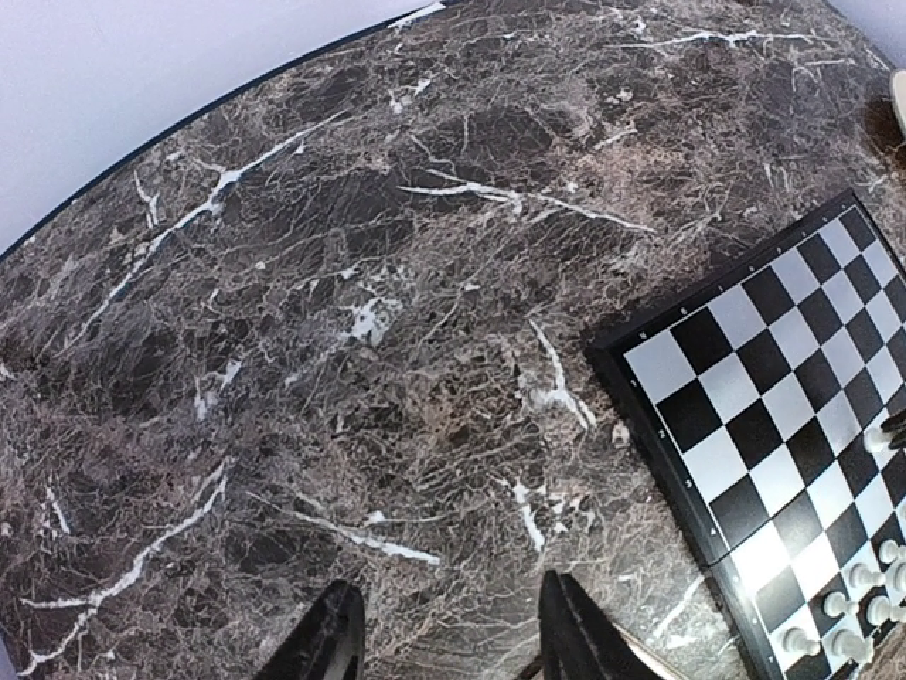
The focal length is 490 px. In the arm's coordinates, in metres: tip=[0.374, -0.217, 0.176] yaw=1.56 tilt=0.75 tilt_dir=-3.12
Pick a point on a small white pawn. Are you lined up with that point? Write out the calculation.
Small white pawn: pixel (797, 643)
Going straight down, the gripper lands at: (461, 540)
Error right in the picture ≈ 0.194 m
Error up in the picture ≈ -0.085 m
Picture right, in the arm's axes = (cos(yaw), sin(yaw)) = (cos(1.56), sin(1.56)) = (0.011, 1.000)
Picture up, in the arm's axes = (-sin(yaw), cos(yaw)) = (-1.000, 0.011)
Move = error right × picture right + error up × picture up = 0.194 × (0.011, 1.000) + (-0.085) × (-1.000, 0.011) = (0.087, 0.193) m
Goal = tip + move = (0.374, -0.217) + (0.087, 0.193) = (0.461, -0.024) m
Length of the move = √(0.087² + 0.193²) = 0.212 m
Lined up (within 0.02 m)? 0.212 ≥ 0.02, so no
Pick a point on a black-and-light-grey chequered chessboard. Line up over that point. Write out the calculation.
Black-and-light-grey chequered chessboard: pixel (750, 388)
Going straight down, the gripper lands at: (461, 540)
Error right in the picture ≈ 0.171 m
Error up in the picture ≈ 0.071 m
Picture right, in the arm's axes = (cos(yaw), sin(yaw)) = (cos(1.56), sin(1.56)) = (0.011, 1.000)
Picture up, in the arm's axes = (-sin(yaw), cos(yaw)) = (-1.000, 0.011)
Move = error right × picture right + error up × picture up = 0.171 × (0.011, 1.000) + 0.071 × (-1.000, 0.011) = (-0.069, 0.172) m
Goal = tip + move = (0.374, -0.217) + (-0.069, 0.172) = (0.305, -0.045) m
Length of the move = √((-0.069)² + 0.172²) = 0.185 m
Already lined up (within 0.02 m)? 0.185 ≥ 0.02, so no
